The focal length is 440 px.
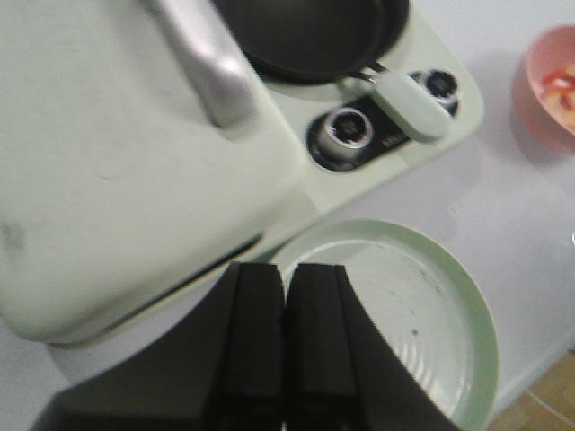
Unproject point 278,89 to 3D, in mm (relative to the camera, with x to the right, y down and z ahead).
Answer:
(-7, -78, 324)

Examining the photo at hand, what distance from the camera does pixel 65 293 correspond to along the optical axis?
0.21 m

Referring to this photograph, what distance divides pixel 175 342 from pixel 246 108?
5.93 inches

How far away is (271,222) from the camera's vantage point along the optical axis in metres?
0.24

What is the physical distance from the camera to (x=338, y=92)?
0.33 m

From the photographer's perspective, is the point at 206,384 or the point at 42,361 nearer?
the point at 206,384

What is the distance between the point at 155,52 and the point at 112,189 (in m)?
0.08

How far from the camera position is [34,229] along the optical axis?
8.45 inches

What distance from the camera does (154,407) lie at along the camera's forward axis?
2.47 inches

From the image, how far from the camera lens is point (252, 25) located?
347mm

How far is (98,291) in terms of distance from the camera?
209mm

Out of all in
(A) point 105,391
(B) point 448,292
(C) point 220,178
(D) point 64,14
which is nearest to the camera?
(A) point 105,391

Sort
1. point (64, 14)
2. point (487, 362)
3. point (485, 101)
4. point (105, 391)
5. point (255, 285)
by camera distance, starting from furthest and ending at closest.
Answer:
1. point (485, 101)
2. point (487, 362)
3. point (64, 14)
4. point (255, 285)
5. point (105, 391)

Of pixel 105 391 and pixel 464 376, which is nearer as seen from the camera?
pixel 105 391

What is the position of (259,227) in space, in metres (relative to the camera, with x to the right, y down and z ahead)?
(-0.016, 0.018, 0.240)

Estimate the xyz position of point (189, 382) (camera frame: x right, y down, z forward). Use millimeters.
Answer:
(-15, 29, 69)

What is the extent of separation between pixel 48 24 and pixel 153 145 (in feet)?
0.32

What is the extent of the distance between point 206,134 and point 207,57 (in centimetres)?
4.2

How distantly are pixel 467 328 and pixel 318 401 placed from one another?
302 millimetres

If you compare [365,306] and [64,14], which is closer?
[64,14]

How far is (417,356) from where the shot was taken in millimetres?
324

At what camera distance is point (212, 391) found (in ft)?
0.22

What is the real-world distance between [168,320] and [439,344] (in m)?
0.20
